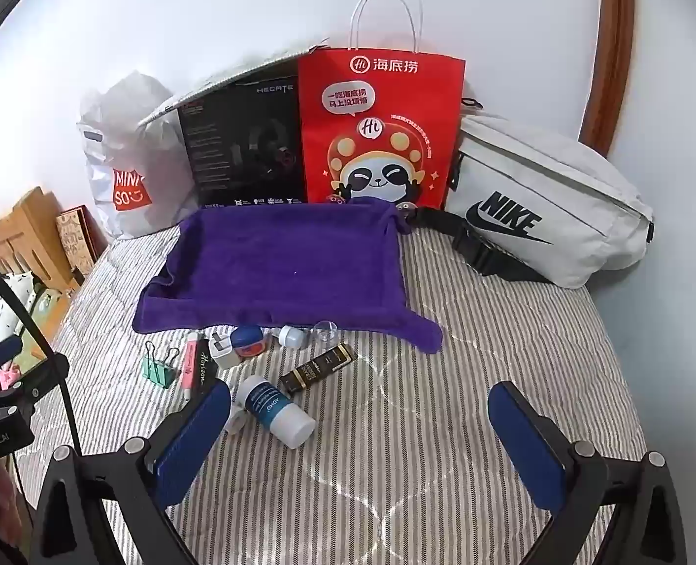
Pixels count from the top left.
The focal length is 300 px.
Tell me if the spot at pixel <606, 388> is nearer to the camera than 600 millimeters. yes
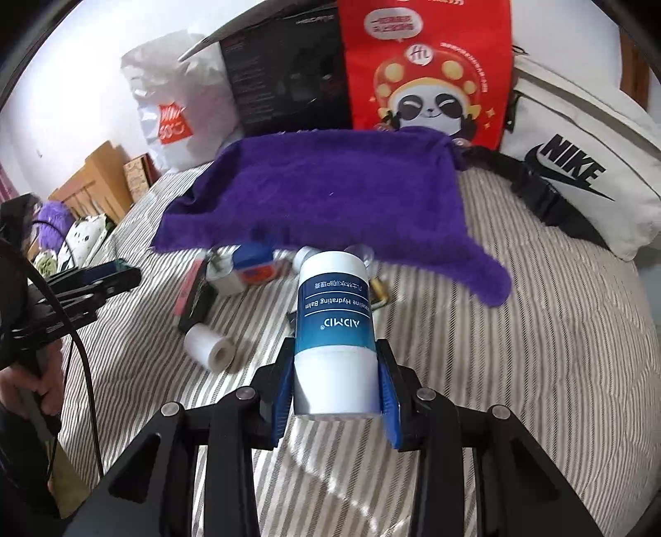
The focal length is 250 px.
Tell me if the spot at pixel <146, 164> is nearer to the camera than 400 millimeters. no
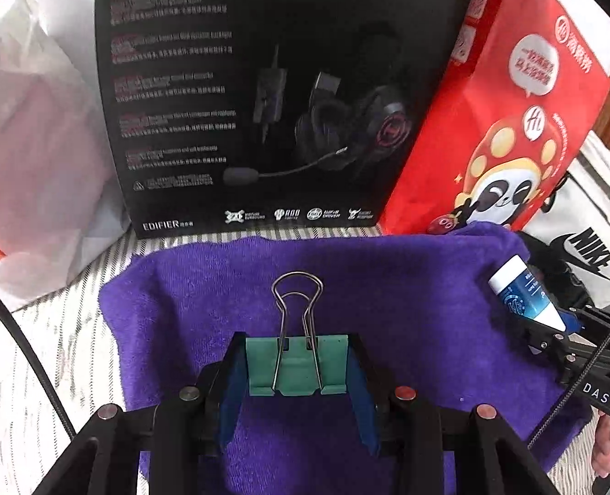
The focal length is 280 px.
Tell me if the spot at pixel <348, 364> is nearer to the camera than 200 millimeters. yes
